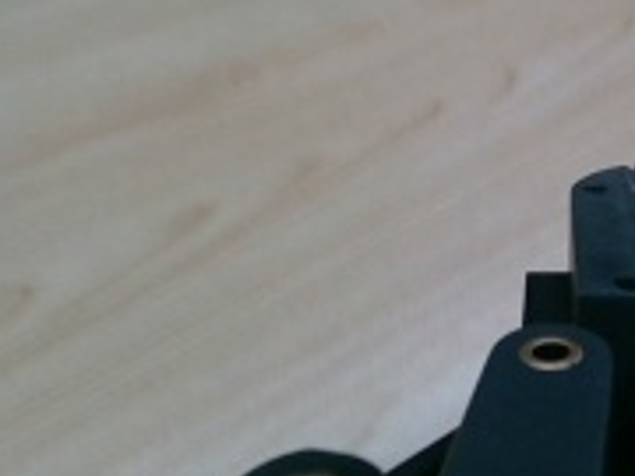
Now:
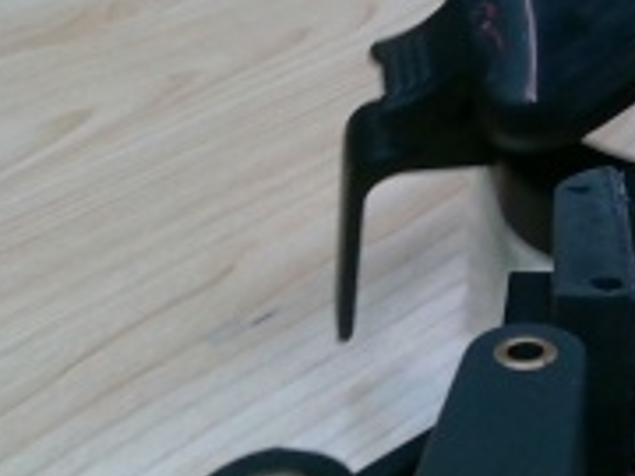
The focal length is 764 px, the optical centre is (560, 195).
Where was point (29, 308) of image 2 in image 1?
[149, 473]
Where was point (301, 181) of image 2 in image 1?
[445, 307]
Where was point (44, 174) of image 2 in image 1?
[164, 287]
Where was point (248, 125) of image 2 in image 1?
[383, 227]
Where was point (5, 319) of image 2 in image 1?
out of view
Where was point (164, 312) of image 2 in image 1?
out of view
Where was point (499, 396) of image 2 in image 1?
on the gripper
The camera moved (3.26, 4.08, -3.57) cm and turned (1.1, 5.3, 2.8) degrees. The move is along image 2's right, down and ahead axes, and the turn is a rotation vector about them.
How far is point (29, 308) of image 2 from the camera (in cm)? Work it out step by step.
Same point in image 1: (149, 473)
Lens distortion: small
With the camera's turn undone = (149, 473) rotated by (-1.1, -5.3, -2.8) degrees = (65, 529)
Parallax in y = 529 − 308 = 221 px
Pixels from centre = 529 − 195 = 334 px
Depth = (focal length × move down − pixels from centre × move ahead) ÷ parallax = (764 × 4.08 − 334 × (-3.57)) ÷ 221 = (3117.12 − (-1192.38)) ÷ 221 = 4309.5 ÷ 221 = 19.5 cm
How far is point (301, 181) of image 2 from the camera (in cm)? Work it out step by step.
Same point in image 1: (445, 307)
Lens distortion: small
With the camera's turn undone = (445, 307) rotated by (-1.1, -5.3, -2.8) degrees = (377, 332)
Parallax in y = 332 − 181 = 151 px
Pixels from centre = 332 − 195 = 137 px
Depth = (focal length × move down − pixels from centre × move ahead) ÷ parallax = (764 × 4.08 − 137 × (-3.57)) ÷ 151 = (3117.12 − (-489.09)) ÷ 151 = 3606.21 ÷ 151 = 23.9 cm
